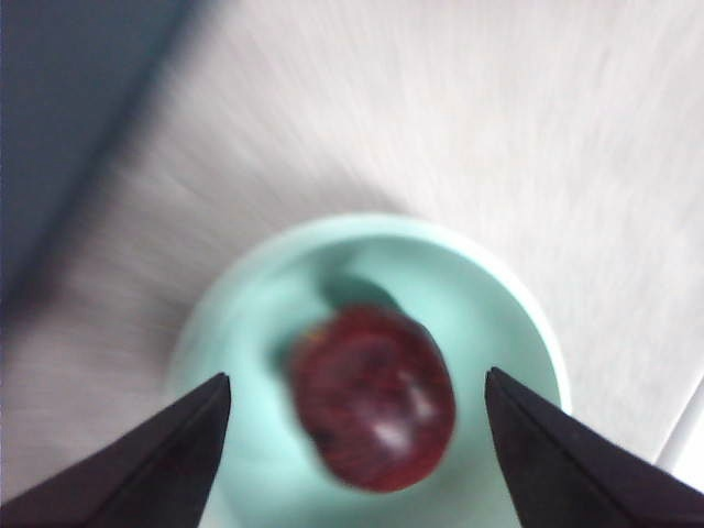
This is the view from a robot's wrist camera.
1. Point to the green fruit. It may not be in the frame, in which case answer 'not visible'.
not visible
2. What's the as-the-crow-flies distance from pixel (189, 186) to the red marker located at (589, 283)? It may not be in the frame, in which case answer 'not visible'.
not visible
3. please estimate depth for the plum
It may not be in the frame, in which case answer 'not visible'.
5.7 inches
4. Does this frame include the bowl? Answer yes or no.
yes
